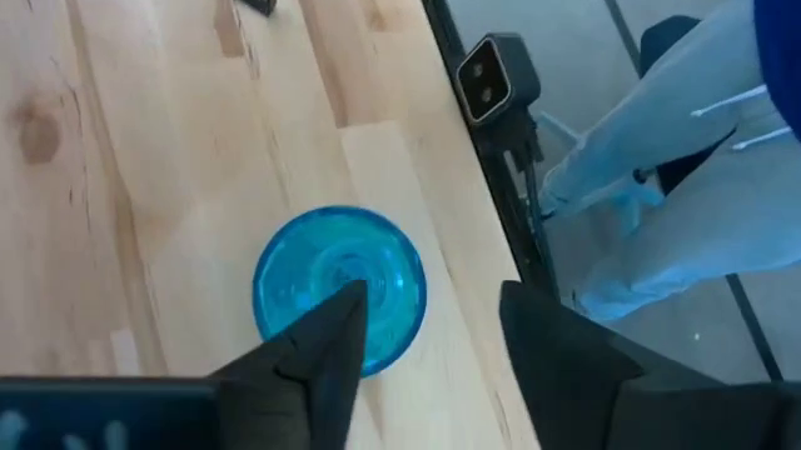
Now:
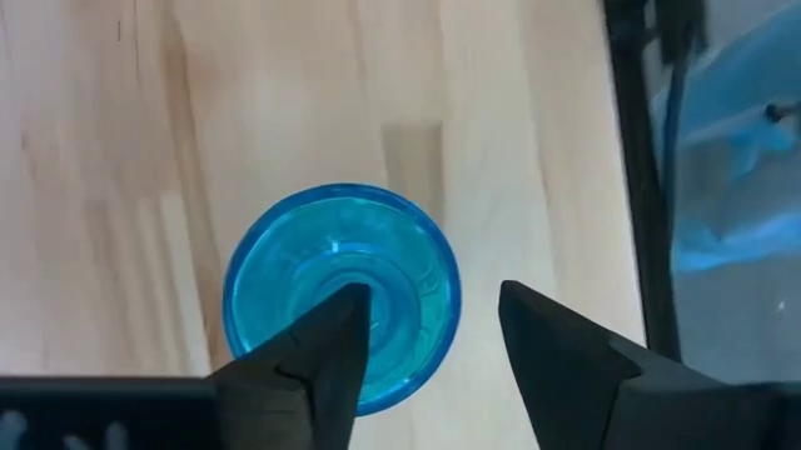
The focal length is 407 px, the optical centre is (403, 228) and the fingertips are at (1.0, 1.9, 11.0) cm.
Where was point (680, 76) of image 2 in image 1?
[531, 176]
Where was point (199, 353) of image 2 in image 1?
out of view
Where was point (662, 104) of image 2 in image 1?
[525, 196]
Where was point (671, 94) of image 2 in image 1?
[528, 189]
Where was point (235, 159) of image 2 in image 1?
[181, 290]
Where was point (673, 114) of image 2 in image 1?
[534, 202]
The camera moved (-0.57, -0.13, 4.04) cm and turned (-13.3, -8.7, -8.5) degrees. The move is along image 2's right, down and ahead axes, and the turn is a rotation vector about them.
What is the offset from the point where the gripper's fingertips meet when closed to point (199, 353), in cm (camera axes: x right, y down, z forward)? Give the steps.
Same point in image 1: out of view, so can't triangulate
Depth ≈ 17.9 cm
Right of the camera = (x - centre x) · depth / focal length = (199 - 403) · 17.9 / 407 = -9.0 cm
Down from the camera = (y - centre y) · depth / focal length = (353 - 228) · 17.9 / 407 = 5.5 cm
From the fingertips = (right, down, depth) - fingertips = (-9.0, 5.5, 17.9) - (1.0, 1.9, 11.0) = (-10.0, 3.6, 6.9) cm
Is that point where the fingertips would close? no
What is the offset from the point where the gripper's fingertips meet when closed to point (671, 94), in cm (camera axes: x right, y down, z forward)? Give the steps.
Same point in image 1: (528, 189)
Lens distortion: too large to triangulate
Depth ≈ 21.2 cm
Right of the camera ≈ 14.2 cm
Down from the camera ≈ -7.1 cm
From the fingertips = (right, down, depth) - fingertips = (14.2, -7.1, 21.2) - (1.0, 1.9, 11.0) = (13.2, -9.0, 10.2) cm
Is that point where the fingertips would close? no
